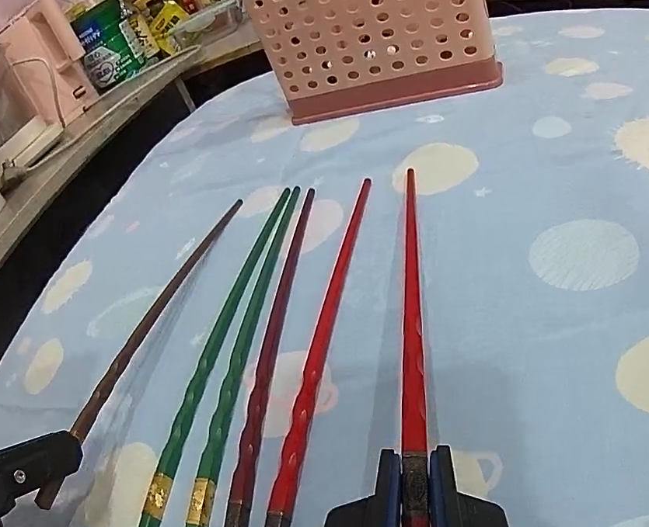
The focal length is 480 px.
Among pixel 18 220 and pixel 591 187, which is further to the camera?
pixel 18 220

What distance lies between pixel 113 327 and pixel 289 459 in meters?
0.183

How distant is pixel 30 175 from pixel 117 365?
1.557 feet

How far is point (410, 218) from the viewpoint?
24.6cm

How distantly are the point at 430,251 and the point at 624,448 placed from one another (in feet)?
0.421

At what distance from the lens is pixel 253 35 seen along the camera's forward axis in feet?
2.486

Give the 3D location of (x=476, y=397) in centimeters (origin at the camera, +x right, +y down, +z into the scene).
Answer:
(5.3, 4.7, 15.8)

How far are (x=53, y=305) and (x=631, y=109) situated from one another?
0.464 m

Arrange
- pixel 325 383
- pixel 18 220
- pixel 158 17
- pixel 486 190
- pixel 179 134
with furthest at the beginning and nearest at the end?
pixel 158 17, pixel 179 134, pixel 18 220, pixel 486 190, pixel 325 383

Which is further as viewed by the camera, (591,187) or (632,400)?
(591,187)

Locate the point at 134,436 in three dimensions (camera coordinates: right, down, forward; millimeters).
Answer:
(-97, 80, 215)

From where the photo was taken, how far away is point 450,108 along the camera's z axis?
13.15 inches

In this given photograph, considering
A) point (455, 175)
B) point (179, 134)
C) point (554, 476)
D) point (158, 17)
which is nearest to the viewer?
point (554, 476)

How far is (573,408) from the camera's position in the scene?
0.453ft

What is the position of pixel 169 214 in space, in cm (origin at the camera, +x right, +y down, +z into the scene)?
(-13.0, -4.4, 38.7)

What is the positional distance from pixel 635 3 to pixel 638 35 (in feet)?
0.816

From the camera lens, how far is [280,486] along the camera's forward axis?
16.0 cm

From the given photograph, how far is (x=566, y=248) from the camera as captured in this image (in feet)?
0.631

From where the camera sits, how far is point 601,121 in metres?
0.257

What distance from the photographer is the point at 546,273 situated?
7.34 inches

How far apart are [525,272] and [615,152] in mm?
108

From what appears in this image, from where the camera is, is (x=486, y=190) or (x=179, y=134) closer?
(x=486, y=190)

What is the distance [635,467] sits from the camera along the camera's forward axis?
113 millimetres
